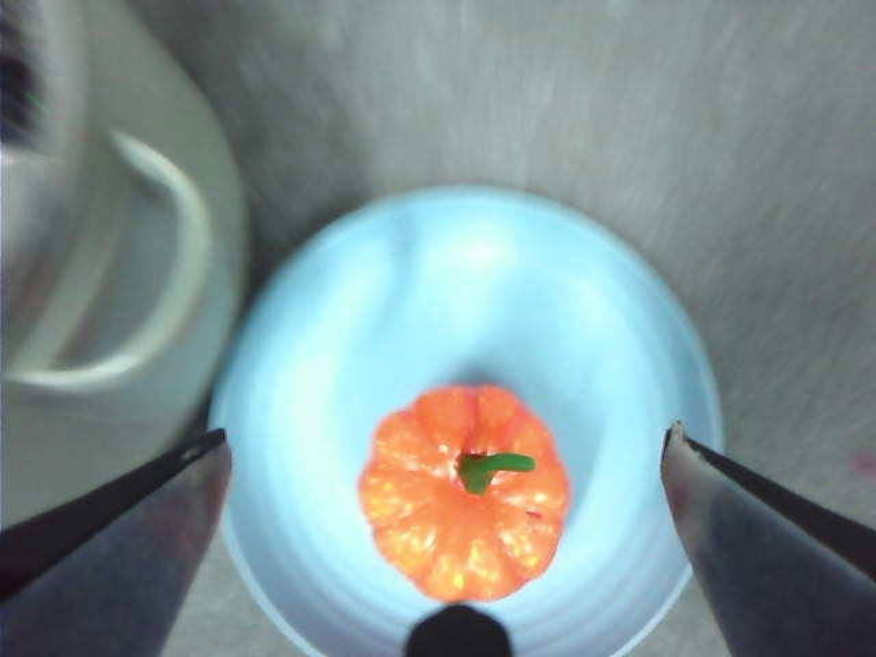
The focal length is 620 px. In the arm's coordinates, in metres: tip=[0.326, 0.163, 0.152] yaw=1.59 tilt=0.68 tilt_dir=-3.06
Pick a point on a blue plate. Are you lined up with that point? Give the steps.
Blue plate: at (440, 286)
Where the gripper would land if lowered straight down: (458, 472)
Offset right in the image: about -0.009 m
Offset up in the image: about 0.086 m
Image right, in the arm's axes = (cos(yaw), sin(yaw)) = (cos(1.59), sin(1.59)) = (-0.019, 1.000)
Image up, in the arm's axes = (-sin(yaw), cos(yaw)) = (-1.000, -0.019)
Move = offset right * image right + offset up * image up = -0.009 * (-0.019, 1.000) + 0.086 * (-1.000, -0.019) = (-0.086, -0.011) m
Target = tip + move = (0.326, 0.163) + (-0.086, -0.011) = (0.240, 0.152) m
Length of the move = sqrt((-0.086)^2 + (-0.011)^2) = 0.087 m
Lined up (within 0.02 m)? 0.087 >= 0.02, so no
